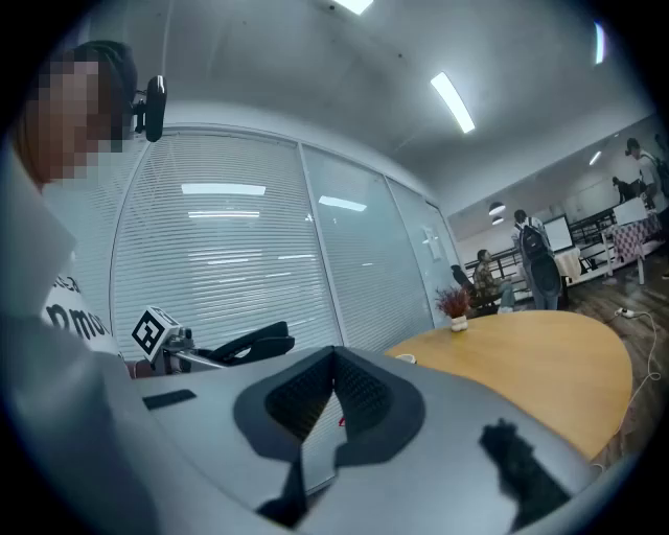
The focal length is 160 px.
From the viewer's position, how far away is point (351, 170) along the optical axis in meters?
1.375

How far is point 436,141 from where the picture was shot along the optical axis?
2300 mm

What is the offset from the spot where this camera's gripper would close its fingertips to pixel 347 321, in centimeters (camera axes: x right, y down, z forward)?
(7.1, 25.6, 77.7)

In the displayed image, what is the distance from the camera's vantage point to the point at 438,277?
5.749 ft

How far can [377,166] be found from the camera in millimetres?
1715

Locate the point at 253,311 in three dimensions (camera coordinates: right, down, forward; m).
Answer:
(-0.374, 0.198, 0.649)

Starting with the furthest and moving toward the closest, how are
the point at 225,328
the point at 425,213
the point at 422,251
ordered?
1. the point at 425,213
2. the point at 422,251
3. the point at 225,328

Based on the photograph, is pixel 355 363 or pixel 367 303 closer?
pixel 355 363

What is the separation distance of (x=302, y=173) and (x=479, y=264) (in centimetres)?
281.9

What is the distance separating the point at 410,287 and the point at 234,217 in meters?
1.403

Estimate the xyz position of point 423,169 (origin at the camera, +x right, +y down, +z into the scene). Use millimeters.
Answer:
(1875, -2114, 2805)

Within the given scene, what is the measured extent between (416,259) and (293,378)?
1.697m

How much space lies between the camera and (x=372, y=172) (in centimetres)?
159.9

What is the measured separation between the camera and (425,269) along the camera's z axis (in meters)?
1.598

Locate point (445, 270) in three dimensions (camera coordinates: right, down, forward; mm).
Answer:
(1551, 28, 1975)

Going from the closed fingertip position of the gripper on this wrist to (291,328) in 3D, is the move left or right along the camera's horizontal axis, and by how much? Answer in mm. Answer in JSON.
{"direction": "left", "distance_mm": 211}

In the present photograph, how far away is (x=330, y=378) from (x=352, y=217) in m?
1.169

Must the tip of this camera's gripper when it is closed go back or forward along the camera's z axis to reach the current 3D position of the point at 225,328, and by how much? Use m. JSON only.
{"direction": "forward", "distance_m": 0.458}

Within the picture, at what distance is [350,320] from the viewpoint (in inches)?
35.26

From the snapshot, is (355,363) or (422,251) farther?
(422,251)

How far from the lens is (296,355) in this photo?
0.303ft

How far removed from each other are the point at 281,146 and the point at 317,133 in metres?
0.563

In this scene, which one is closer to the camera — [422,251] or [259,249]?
[259,249]

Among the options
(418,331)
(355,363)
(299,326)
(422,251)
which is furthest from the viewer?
(422,251)

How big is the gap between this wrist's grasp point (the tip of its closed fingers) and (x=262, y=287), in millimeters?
686

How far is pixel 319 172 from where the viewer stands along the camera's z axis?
1116 millimetres

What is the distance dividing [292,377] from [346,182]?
4.746ft
